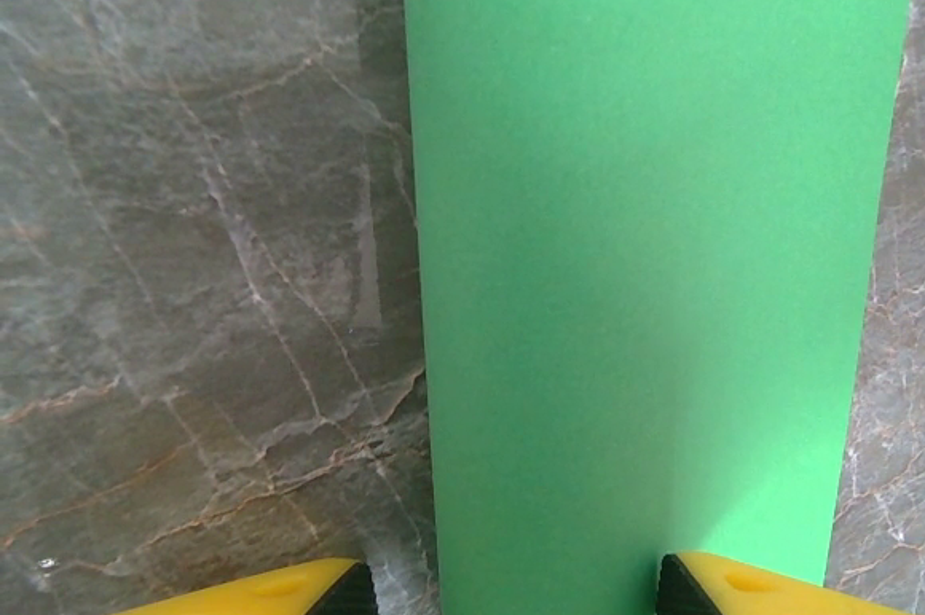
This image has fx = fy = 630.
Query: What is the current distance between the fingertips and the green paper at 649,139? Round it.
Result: 0.07 m
